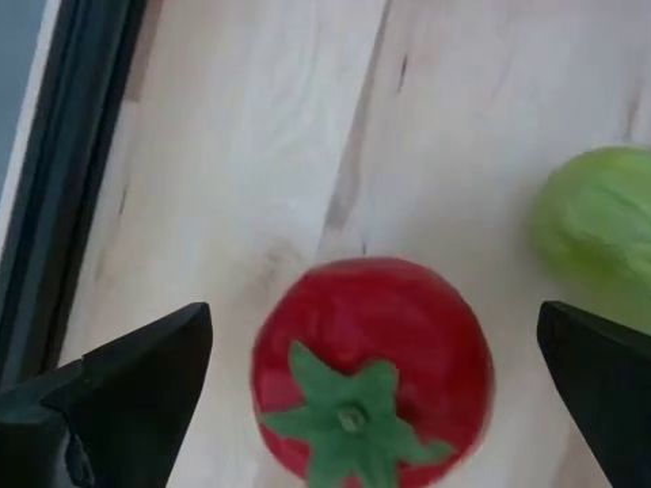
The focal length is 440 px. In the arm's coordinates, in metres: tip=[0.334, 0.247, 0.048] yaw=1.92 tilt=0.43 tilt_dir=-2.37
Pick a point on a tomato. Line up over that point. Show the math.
Tomato: at (369, 369)
Going straight down, the gripper lands at: (375, 325)
Offset right in the picture ≈ -0.001 m
Offset up in the picture ≈ -0.009 m
Picture right, in the arm's axes = (cos(yaw), sin(yaw)) = (cos(1.92), sin(1.92)) = (-0.342, 0.940)
Picture up, in the arm's axes = (-sin(yaw), cos(yaw)) = (-0.940, -0.342)
Move = offset right × picture right + offset up × picture up = -0.001 × (-0.342, 0.940) + (-0.009) × (-0.940, -0.342) = (0.009, 0.002) m
New position = tip + move = (0.334, 0.247) + (0.009, 0.002) = (0.343, 0.249) m
Distance to move = √(0.009² + 0.002²) = 0.009 m
Lined up to begin with (within 0.02 m)? 0.009 < 0.02, so yes
